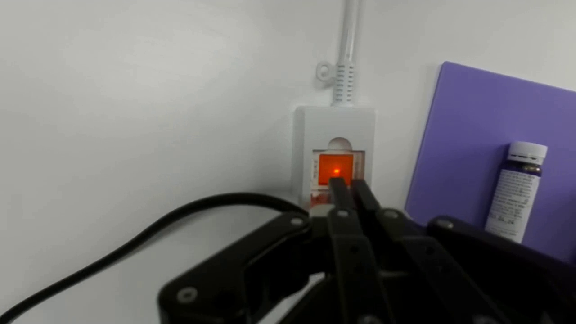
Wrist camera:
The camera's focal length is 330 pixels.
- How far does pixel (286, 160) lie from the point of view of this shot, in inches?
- About 9.5 in.
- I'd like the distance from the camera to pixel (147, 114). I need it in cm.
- About 22.9 cm.
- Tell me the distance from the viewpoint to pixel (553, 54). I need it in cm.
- About 24.8 cm.
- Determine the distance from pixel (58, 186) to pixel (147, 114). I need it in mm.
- About 80 mm.
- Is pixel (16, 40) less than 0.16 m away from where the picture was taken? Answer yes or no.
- No.
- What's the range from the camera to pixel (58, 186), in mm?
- About 229 mm.
